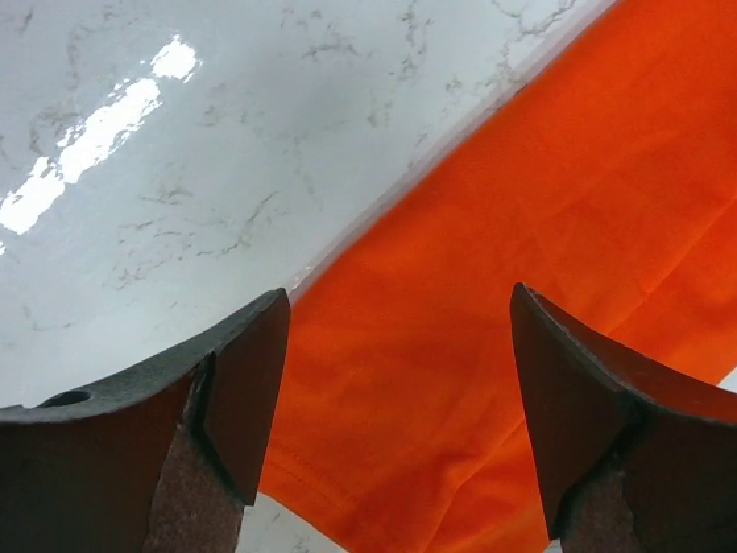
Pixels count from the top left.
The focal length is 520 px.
To line the gripper up with the orange cloth at 640,186, it needs to move 11cm right.
Moving straight along its axis, the tool tip reaches the level of the orange cloth at 640,186 after 9cm.
